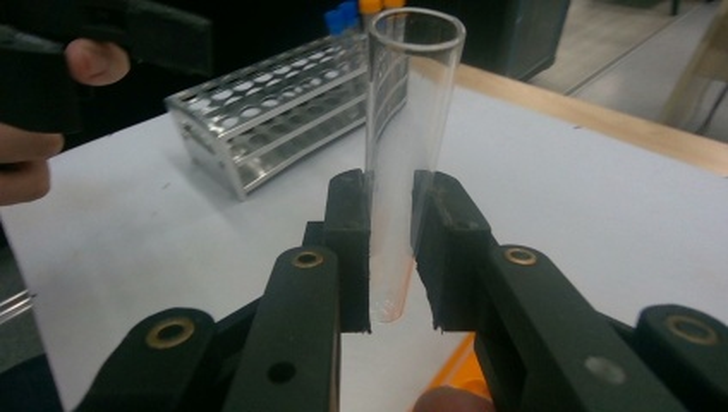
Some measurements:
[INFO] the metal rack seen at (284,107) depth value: 34 centimetres
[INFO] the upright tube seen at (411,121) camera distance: 7 centimetres
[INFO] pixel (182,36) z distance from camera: 16 centimetres
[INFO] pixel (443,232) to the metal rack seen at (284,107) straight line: 29 centimetres
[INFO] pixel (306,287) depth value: 6 centimetres
